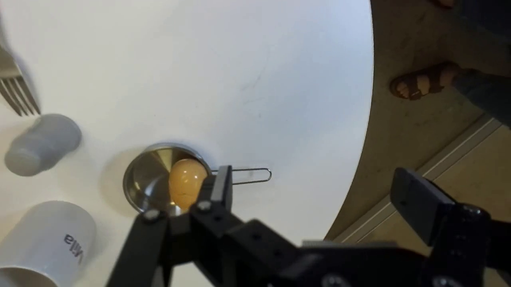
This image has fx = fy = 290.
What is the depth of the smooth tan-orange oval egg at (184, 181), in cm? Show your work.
Physical size ≈ 5.4 cm
Opposite edges: (174, 204), (195, 160)
Size in the image = √((195 − 174)² + (204 − 160)²) = 49 px
Depth = focal length × physical size ÷ size in the image = 290 × 5.4 ÷ 49 = 32.0 cm
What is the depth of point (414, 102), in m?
1.198
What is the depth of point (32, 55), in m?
0.273
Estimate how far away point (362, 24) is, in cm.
30.8
